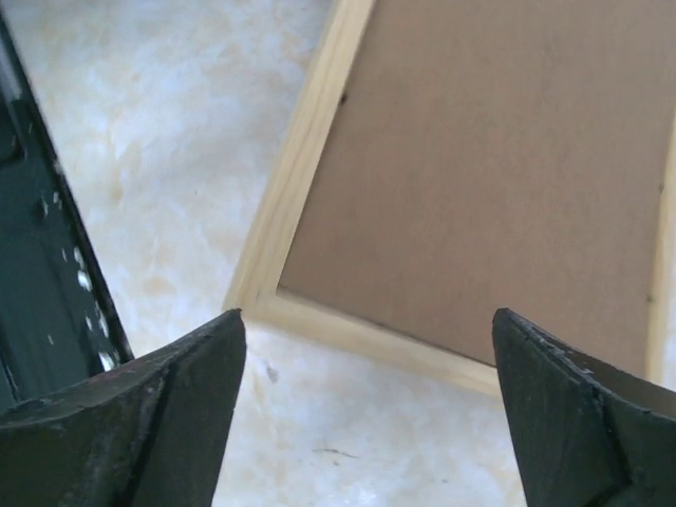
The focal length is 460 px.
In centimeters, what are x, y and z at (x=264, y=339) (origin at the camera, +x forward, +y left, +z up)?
(32.8, 5.1, -6.1)

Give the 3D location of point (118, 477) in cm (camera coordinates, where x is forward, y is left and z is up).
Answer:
(7.9, 3.6, -3.7)

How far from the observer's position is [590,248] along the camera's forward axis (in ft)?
1.115

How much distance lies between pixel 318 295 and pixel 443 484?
0.636 feet

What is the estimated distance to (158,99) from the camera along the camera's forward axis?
36.3 centimetres

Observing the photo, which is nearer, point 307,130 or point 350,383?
point 307,130

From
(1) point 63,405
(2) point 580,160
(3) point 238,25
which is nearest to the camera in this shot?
(1) point 63,405

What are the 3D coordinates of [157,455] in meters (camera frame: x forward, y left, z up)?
(0.092, 0.035, -0.039)

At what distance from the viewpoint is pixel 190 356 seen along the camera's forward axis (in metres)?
0.107

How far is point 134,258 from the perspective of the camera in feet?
1.094

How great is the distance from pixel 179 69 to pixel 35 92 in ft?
0.334

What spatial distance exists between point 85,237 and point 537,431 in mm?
324

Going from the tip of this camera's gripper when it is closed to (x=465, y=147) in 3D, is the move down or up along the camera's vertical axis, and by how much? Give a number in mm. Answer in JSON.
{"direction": "up", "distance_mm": 91}

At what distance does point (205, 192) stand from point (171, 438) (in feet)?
0.892

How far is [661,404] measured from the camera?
2.81 inches

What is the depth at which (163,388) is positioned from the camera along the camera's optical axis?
0.309 feet

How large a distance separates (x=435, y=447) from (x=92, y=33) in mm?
407

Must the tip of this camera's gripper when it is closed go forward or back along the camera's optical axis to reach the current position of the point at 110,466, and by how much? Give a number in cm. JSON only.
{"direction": "back", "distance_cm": 7.2}

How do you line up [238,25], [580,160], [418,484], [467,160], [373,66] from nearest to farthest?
[373,66]
[467,160]
[418,484]
[580,160]
[238,25]

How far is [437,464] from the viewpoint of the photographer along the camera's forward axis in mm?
318

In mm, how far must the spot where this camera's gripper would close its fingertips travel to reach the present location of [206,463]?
62

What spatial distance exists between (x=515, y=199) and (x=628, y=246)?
0.131 metres

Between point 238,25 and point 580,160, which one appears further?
point 238,25

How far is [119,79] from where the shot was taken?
364 mm

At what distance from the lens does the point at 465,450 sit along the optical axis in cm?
32.1

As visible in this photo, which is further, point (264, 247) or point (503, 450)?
point (503, 450)

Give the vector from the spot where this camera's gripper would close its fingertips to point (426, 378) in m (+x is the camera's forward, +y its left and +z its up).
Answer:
(0.182, -0.055, -0.071)
